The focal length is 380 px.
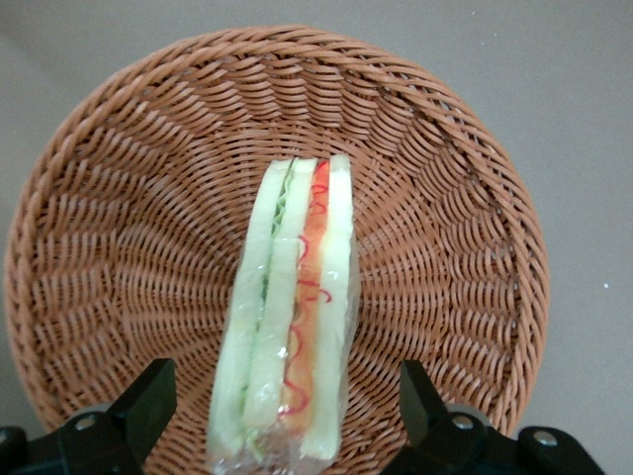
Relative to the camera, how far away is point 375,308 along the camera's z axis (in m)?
0.24

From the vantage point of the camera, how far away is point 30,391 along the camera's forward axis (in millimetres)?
214

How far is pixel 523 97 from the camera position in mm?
240

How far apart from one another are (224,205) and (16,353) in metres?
0.14

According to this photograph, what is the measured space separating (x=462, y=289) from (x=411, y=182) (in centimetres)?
7.3

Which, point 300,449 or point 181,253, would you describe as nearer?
point 300,449

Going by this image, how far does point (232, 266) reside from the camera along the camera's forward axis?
0.795 ft

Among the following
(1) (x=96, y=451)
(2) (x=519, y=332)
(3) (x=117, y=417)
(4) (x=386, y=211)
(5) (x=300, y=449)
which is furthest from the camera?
(4) (x=386, y=211)

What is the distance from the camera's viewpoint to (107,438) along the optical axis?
9.8 cm

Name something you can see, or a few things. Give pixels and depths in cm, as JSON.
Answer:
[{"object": "sandwich", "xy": [290, 317], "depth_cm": 15.7}]

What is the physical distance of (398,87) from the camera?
18.7cm

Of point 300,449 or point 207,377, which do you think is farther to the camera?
point 207,377

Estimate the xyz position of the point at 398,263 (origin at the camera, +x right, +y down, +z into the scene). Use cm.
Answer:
(4.8, 1.3, 23.5)

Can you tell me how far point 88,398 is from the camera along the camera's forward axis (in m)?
0.23

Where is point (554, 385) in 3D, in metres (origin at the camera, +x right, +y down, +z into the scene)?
(0.162, 0.098, 0.262)

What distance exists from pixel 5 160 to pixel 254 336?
9.00 inches

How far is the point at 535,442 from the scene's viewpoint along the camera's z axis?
0.09 metres

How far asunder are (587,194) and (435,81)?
0.14 metres
